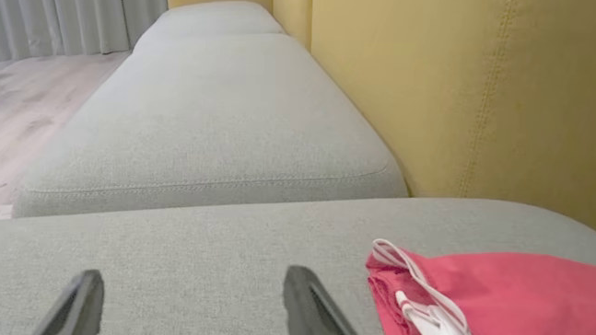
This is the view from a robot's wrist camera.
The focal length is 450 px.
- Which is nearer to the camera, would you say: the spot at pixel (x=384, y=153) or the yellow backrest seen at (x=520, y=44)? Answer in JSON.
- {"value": "yellow backrest seen at (x=520, y=44)"}
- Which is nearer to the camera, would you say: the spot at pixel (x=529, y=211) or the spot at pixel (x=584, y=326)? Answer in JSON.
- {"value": "spot at pixel (x=584, y=326)"}
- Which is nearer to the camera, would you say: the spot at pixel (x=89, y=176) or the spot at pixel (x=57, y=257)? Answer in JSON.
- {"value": "spot at pixel (x=57, y=257)"}
